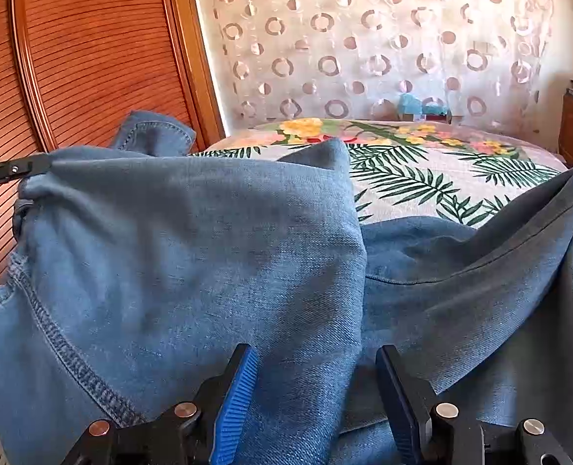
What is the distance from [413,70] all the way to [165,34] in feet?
4.563

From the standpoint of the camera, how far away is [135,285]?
5.95 inches

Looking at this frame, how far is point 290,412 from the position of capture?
98 mm

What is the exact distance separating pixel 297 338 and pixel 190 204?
9.1cm

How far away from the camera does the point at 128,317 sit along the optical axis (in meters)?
0.140

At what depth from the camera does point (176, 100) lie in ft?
3.901

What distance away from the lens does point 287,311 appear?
128 millimetres

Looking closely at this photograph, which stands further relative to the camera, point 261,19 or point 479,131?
point 261,19

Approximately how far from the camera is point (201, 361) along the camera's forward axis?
119 millimetres

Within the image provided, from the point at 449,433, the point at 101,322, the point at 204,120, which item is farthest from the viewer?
the point at 204,120

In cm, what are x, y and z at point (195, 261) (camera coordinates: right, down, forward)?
(-4.6, 1.3, 15.1)

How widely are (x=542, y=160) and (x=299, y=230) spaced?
1167 mm

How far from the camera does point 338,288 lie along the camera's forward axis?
0.420ft

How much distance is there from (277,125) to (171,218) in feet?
4.078

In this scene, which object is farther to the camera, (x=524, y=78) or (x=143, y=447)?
(x=524, y=78)

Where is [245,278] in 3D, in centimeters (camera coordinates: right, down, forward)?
(-1.9, 2.1, 14.0)

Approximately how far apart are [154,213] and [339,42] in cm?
196.0

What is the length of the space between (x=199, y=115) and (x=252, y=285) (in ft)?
4.505

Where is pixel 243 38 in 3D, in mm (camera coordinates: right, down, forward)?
(-323, -1369, 1855)

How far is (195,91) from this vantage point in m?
1.276

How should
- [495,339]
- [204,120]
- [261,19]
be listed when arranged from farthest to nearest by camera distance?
1. [261,19]
2. [204,120]
3. [495,339]

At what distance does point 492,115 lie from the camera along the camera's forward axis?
4.913 ft

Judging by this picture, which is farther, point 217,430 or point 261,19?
point 261,19
